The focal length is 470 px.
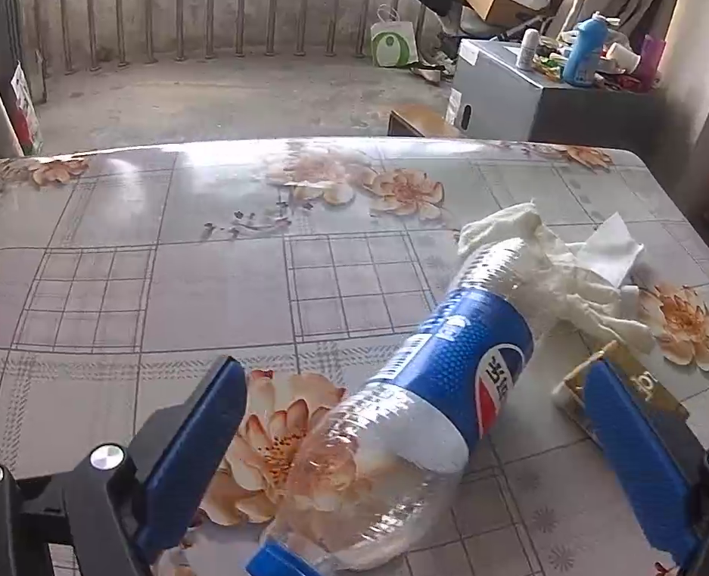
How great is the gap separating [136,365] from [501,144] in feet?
1.368

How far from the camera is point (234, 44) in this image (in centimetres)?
191.5

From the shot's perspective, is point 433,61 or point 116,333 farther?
point 433,61

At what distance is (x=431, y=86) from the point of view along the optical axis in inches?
73.30

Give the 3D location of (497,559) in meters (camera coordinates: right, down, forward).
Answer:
(0.065, 0.135, 0.192)

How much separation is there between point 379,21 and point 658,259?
2.017m

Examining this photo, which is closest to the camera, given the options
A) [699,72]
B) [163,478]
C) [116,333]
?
[163,478]

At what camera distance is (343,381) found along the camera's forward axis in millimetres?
264

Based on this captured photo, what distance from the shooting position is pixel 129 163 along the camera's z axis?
396 millimetres

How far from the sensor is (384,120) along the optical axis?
155.8cm

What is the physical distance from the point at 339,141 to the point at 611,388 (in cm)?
39.8

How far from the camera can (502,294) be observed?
0.240 metres

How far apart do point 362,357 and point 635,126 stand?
123.7cm

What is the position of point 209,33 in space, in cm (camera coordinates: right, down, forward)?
(-70.5, -114.0, 184.4)

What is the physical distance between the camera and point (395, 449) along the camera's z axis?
177 millimetres

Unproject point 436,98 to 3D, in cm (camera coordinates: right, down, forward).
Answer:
(32.8, -77.7, 177.6)

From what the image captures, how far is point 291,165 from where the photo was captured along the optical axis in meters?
0.411

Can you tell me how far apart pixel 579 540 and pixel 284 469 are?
0.516 feet

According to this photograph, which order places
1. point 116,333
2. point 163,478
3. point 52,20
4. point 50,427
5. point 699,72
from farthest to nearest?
point 52,20 > point 699,72 > point 116,333 > point 50,427 > point 163,478

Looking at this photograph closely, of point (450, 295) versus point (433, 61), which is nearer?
point (450, 295)

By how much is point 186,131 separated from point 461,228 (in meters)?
1.309

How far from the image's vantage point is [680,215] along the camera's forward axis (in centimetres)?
43.2
